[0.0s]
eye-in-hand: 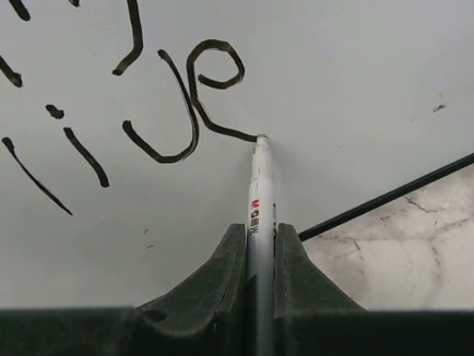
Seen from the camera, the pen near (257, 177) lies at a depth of 162 mm.
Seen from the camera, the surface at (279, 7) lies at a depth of 155 mm.
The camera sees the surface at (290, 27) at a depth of 160 mm.
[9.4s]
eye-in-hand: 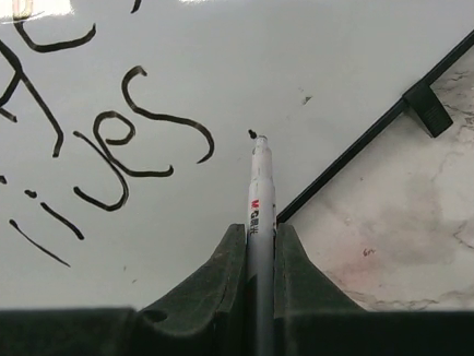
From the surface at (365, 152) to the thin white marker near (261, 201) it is 123 mm.
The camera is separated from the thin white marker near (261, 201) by 156 mm.
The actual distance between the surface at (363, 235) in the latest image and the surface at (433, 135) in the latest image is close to 71 mm.
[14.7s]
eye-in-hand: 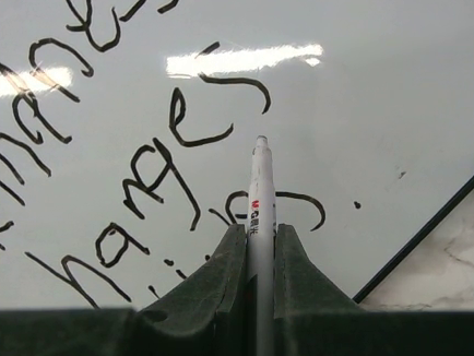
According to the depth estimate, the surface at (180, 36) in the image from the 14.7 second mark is 255 mm from the camera.
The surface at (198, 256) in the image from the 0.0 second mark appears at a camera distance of 215 mm.
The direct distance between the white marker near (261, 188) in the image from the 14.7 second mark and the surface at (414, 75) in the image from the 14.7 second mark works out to 145 mm.
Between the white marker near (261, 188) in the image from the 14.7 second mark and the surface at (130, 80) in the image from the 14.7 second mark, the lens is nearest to the white marker near (261, 188) in the image from the 14.7 second mark.
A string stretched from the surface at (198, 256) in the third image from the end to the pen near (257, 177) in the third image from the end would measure 71 mm.
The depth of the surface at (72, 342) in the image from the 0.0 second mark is 38 mm.
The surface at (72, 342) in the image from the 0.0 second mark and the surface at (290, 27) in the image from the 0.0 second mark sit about 145 mm from each other.
